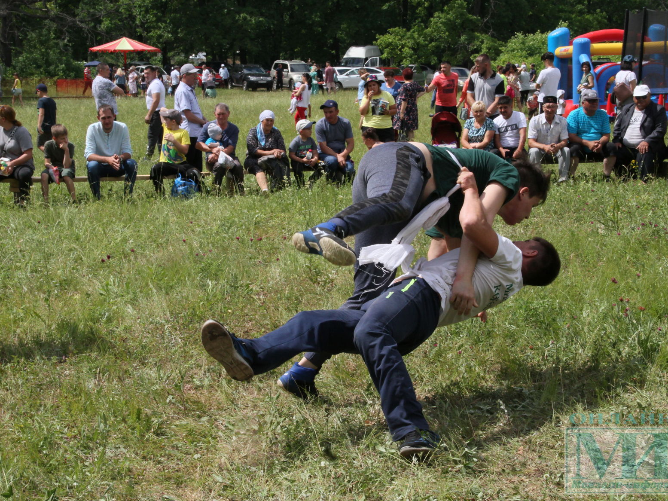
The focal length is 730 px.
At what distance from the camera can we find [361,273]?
3886 millimetres

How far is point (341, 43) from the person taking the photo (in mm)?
47392

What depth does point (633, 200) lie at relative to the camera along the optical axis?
7.94 meters

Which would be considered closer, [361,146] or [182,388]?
[182,388]

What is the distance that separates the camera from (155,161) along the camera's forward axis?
41.6 ft

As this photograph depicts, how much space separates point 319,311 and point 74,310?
264 centimetres

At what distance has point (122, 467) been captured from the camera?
339cm

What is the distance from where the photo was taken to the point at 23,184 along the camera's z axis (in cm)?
915

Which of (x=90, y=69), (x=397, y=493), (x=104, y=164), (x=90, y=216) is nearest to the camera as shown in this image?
(x=397, y=493)

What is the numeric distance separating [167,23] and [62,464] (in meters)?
45.4

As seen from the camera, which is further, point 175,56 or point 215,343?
point 175,56

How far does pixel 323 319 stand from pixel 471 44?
39.0 m

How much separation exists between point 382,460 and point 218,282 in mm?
2735

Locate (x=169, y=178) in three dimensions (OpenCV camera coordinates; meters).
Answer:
(-2.23, -0.98, 9.76)

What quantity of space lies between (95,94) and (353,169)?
4.97 metres

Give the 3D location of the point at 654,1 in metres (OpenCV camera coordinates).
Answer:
(23.74, -18.48, 54.65)

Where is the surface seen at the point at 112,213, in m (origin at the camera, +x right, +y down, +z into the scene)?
(-2.51, -0.42, 8.17)

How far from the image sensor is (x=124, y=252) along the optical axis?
6.72m

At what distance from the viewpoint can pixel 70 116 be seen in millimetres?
22506

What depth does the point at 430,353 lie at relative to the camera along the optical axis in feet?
15.0

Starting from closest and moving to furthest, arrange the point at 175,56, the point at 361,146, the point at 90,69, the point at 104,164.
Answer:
the point at 104,164, the point at 361,146, the point at 90,69, the point at 175,56

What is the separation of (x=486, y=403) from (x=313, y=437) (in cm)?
104
